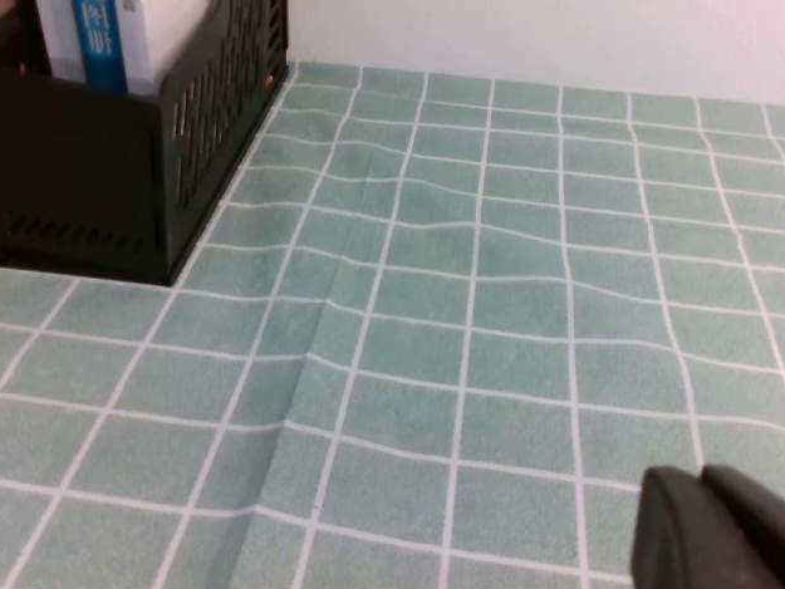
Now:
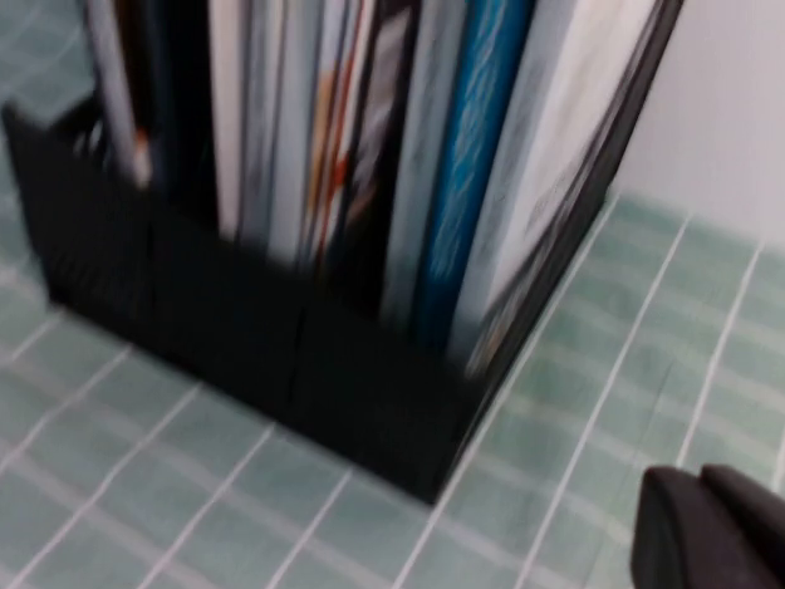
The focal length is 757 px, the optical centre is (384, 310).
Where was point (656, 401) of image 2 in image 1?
[364, 179]
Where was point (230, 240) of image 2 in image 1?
out of view
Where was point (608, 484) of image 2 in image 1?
[334, 236]
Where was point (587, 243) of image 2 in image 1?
[281, 95]
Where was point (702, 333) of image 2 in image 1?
[393, 132]
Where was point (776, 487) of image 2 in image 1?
[475, 210]
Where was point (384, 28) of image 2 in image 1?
out of view
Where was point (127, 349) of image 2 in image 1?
out of view
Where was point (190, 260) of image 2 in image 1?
out of view
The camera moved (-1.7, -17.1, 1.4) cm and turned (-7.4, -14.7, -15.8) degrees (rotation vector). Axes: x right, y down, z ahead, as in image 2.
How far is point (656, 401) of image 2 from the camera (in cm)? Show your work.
In image 1: (364, 179)
Lens distortion: small
With the camera's turn undone = (364, 179) rotated by (7.4, 14.7, 15.8) degrees = (615, 97)
Parallax in y = 97 - 401 = -304 px
Pixels from centre = 97 - 310 = -213 px
Depth = (focal length * move down - pixels from centre * move ahead) / parallax = (757 * (-17.1) - (-213) * 1.4) / (-304) = (-12944.7 - (-298.2)) / (-304) = -12646.5 / (-304) = 41.6 cm
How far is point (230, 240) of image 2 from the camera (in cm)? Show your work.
In image 1: out of view, so can't triangulate
Depth by eye ~ 31.8 cm
